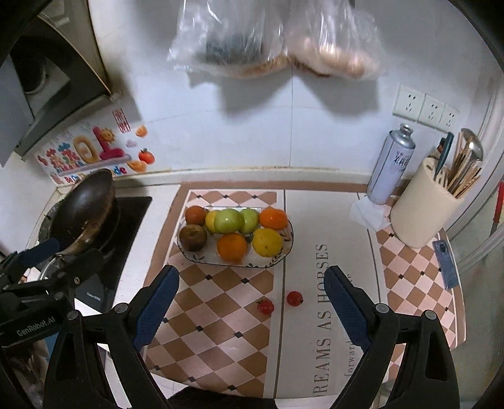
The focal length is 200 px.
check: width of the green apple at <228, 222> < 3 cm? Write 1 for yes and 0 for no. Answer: 0
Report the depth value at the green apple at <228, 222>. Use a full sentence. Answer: The z-distance from the camera to the green apple at <228, 222> is 39.4 cm.
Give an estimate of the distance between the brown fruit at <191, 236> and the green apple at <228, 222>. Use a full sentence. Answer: The estimated distance from the green apple at <228, 222> to the brown fruit at <191, 236> is 9.1 cm.
